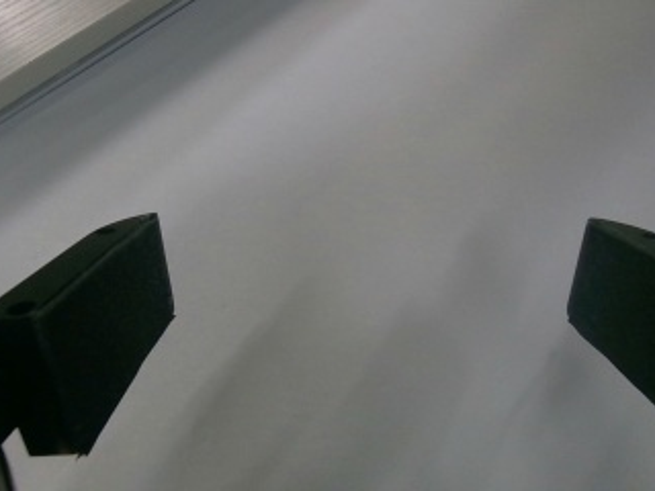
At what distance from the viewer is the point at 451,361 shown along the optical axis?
0.124m

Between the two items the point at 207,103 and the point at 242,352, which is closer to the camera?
the point at 242,352

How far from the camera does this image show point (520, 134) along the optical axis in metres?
0.160

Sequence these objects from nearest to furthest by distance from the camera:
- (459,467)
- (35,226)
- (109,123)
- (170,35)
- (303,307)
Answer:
(459,467)
(303,307)
(35,226)
(109,123)
(170,35)

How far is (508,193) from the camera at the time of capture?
0.487 feet

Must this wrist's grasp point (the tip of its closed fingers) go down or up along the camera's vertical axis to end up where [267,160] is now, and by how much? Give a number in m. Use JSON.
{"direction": "up", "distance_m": 0.033}

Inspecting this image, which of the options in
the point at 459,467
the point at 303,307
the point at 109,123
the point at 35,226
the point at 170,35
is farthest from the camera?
the point at 170,35

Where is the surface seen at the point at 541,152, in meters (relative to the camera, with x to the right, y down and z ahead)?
(0.076, -0.033, 0.156)

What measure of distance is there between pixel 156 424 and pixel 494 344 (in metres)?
0.096

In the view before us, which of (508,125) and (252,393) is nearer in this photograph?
(252,393)

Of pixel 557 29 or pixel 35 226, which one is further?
pixel 557 29

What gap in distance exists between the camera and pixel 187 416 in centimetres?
12.2

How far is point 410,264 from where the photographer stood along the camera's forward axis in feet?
0.454

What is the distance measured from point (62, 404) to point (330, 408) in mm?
71

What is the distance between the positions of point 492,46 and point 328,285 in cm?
12.5

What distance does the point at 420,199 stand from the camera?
15.0 centimetres

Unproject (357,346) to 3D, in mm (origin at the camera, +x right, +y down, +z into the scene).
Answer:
(9, 29, 128)

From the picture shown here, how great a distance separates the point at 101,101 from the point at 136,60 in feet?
0.082

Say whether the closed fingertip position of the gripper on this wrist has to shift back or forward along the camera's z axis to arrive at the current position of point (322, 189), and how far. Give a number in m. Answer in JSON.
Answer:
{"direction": "forward", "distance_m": 0.043}

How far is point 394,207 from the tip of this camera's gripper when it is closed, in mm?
41

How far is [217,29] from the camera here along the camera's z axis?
0.197 metres

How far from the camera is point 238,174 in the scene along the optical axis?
0.523 feet

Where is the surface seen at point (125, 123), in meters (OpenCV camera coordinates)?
(-0.078, -0.047, 0.174)

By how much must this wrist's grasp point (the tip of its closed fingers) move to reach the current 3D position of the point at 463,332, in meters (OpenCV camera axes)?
(0.026, 0.023, 0.016)

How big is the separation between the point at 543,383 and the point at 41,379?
0.379 ft

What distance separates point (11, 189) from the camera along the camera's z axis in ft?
0.536
